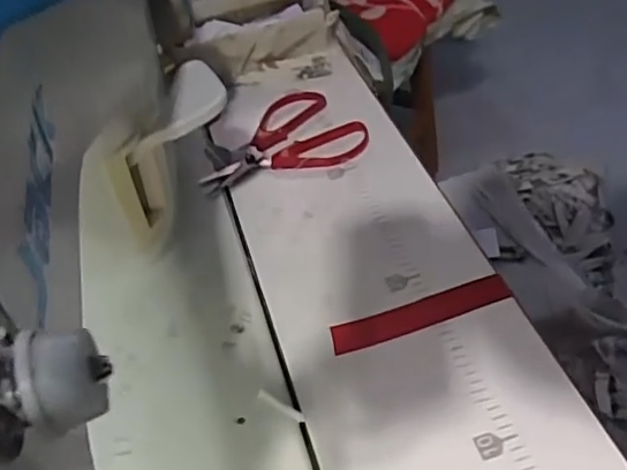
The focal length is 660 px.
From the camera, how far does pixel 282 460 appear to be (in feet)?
0.950

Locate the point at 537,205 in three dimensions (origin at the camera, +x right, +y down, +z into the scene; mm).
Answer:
(457, -60, 1343)

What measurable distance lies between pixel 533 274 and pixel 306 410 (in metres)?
0.498

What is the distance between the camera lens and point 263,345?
1.100 feet

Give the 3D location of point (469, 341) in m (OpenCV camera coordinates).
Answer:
(0.076, 0.052, 0.320)

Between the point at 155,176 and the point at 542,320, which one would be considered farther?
the point at 542,320

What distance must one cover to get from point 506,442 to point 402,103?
1.183m

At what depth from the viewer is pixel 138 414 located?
31.5 cm

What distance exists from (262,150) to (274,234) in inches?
3.28

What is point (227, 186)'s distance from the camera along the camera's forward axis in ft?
1.395

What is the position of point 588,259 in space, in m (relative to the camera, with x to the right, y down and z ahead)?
(0.513, 0.046, 1.228)

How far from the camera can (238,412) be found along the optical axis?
31.0 cm

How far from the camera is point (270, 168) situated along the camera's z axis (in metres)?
0.430

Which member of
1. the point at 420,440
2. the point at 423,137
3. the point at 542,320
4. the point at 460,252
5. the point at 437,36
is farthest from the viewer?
the point at 423,137

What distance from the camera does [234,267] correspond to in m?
0.374

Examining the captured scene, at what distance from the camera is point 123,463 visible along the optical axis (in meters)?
0.299

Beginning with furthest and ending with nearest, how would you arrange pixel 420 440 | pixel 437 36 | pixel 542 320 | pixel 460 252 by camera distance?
pixel 437 36, pixel 542 320, pixel 460 252, pixel 420 440

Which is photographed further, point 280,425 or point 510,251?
point 510,251

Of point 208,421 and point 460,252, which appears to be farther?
point 460,252

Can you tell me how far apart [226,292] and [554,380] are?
6.83 inches

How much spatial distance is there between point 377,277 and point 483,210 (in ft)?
1.574

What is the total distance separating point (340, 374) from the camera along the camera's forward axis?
1.037 feet

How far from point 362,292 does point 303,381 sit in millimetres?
60
